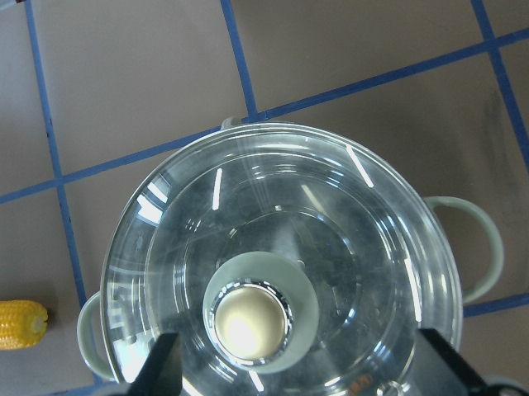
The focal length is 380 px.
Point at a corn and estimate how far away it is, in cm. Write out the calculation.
Location: (22, 317)
Opposite edges: (23, 300), (23, 347)
Size in the image = 347 − 300 = 47 px
Real size ≈ 5.0 cm
Distance from the camera = focal length × real size / size in the image = 380 × 5.0 / 47 = 40.4 cm
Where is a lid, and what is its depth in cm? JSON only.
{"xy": [265, 308], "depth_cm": 20.3}
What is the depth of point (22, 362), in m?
0.446
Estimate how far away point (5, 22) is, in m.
0.484
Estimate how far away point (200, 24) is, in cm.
43.1
